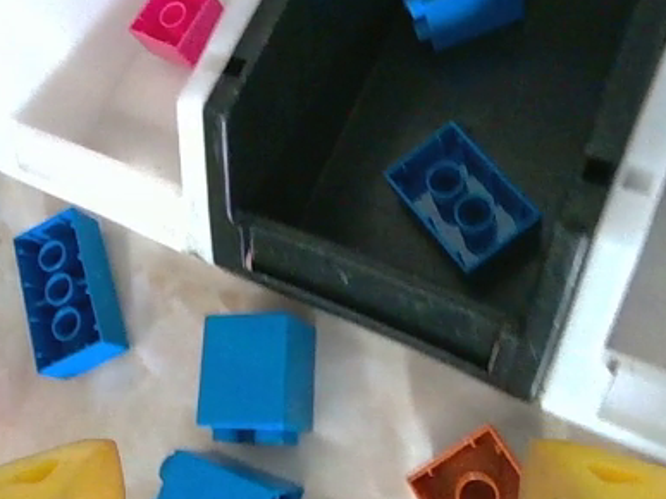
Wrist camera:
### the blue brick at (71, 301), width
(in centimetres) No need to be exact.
The blue brick at (71, 301): about 4 cm.

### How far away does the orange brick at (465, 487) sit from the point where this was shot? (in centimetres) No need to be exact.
Looks like 21 cm.

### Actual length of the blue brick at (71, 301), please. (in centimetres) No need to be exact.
My estimate is 7 cm.

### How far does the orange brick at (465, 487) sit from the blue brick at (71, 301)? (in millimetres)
They're about 169 mm apart.

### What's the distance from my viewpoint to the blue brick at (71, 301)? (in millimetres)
Its depth is about 276 mm.

